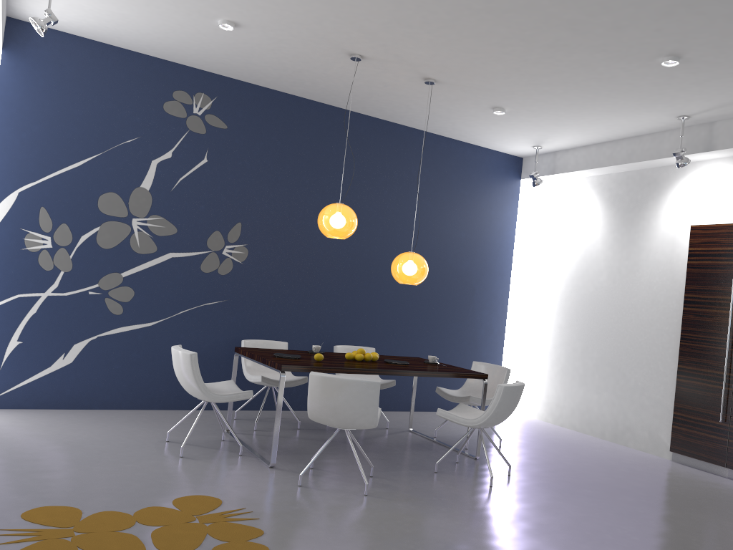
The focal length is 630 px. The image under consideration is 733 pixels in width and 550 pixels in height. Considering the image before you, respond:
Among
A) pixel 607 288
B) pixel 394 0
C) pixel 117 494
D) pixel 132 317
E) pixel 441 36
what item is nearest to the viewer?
pixel 117 494

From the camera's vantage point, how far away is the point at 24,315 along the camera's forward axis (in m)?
5.79

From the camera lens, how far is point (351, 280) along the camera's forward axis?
24.5 ft

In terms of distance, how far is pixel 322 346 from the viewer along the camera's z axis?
7300 millimetres

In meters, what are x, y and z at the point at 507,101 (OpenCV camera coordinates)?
(1.43, -1.77, 6.47)

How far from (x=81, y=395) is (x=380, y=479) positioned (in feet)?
10.2

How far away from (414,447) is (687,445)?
289 cm

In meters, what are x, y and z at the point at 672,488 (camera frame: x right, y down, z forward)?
(2.67, 1.86, 5.55)

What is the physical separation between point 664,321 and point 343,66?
4383 mm

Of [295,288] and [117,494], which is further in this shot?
[295,288]

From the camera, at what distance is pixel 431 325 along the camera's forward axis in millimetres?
8050

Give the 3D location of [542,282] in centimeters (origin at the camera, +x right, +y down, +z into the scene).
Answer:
(238, 10, 858)

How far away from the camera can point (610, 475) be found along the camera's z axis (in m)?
5.77

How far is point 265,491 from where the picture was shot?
167 inches

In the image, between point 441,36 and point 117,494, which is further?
point 441,36

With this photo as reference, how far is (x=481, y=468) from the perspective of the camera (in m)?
5.51

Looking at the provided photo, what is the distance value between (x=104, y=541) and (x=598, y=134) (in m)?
6.40

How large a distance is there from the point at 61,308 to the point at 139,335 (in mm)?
763

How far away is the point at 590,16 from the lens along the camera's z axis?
176 inches

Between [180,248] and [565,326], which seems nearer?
[180,248]

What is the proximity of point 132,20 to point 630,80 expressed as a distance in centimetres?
434

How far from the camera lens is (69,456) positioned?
14.9 feet

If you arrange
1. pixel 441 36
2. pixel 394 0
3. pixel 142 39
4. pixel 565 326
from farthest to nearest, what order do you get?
pixel 565 326, pixel 142 39, pixel 441 36, pixel 394 0
